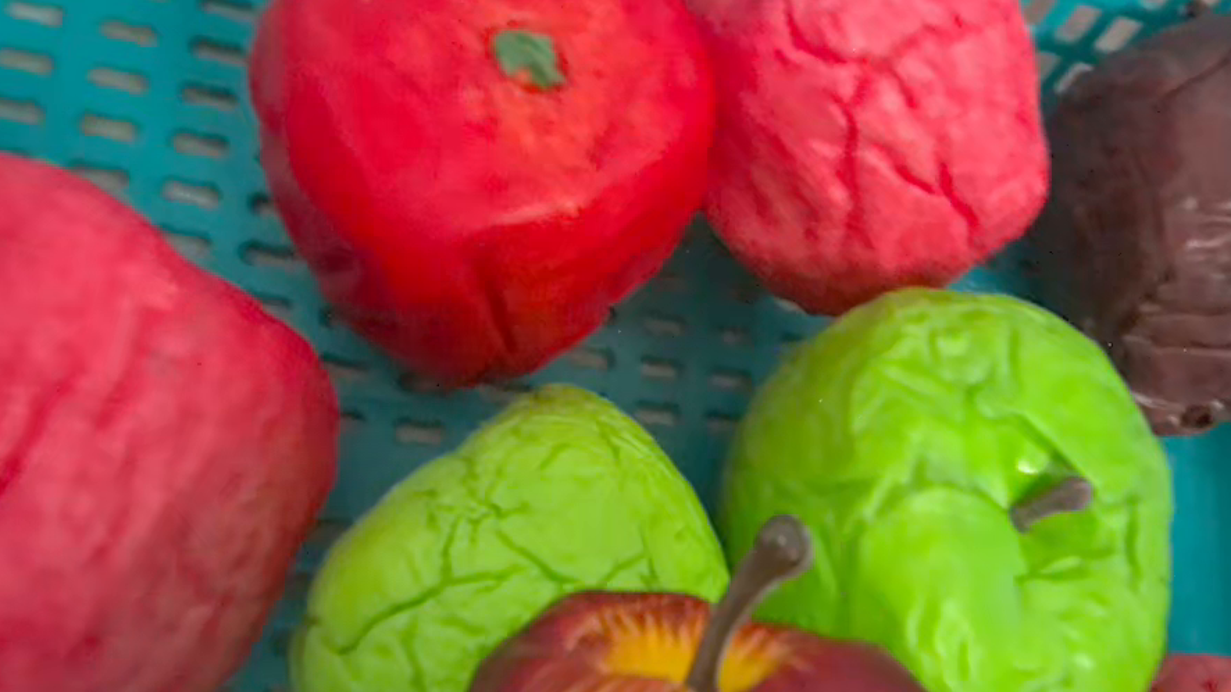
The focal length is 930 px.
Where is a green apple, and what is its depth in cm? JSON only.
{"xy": [944, 431], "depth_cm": 13.9}
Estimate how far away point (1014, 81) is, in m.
0.147
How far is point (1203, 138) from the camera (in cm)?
16.9
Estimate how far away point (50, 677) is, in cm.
10.3
